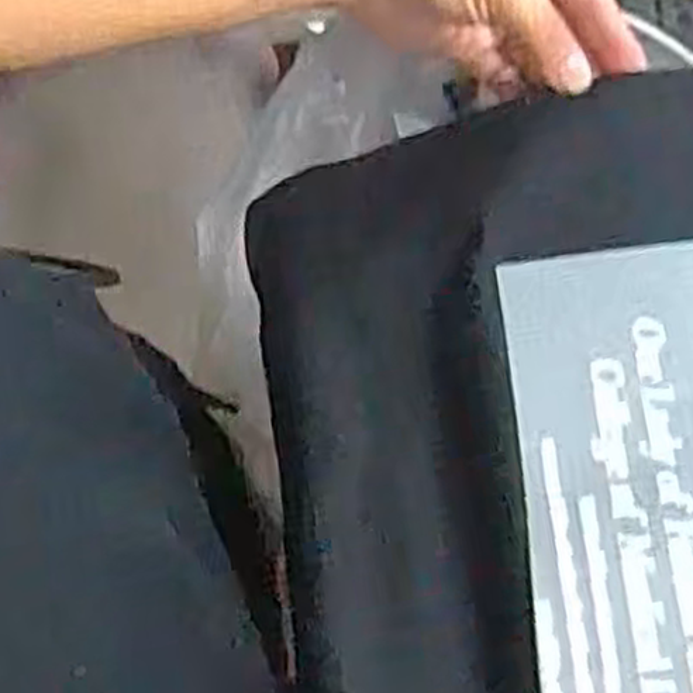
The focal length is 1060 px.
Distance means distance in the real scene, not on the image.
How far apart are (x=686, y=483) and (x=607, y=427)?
0.038m

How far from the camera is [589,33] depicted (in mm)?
439

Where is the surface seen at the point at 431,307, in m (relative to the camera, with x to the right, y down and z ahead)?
(0.036, -0.016, 0.440)

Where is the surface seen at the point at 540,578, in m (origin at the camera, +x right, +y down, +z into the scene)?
(0.076, 0.089, 0.417)

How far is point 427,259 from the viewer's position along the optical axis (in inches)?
17.46

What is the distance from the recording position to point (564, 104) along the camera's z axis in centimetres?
43.5

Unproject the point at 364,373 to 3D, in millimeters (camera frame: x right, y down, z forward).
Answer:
(8, 11, 451)

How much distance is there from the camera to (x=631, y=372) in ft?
1.420

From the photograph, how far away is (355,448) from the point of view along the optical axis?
44.7 centimetres

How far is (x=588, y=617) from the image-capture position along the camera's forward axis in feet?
1.362

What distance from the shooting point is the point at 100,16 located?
39.3cm

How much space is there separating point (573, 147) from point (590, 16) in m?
0.057

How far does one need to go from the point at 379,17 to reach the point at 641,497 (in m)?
0.226

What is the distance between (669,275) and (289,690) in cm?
22.9

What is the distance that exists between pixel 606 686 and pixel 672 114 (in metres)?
0.230

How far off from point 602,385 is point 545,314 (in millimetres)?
37

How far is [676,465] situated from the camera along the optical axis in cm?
42.6

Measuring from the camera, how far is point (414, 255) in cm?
44.8
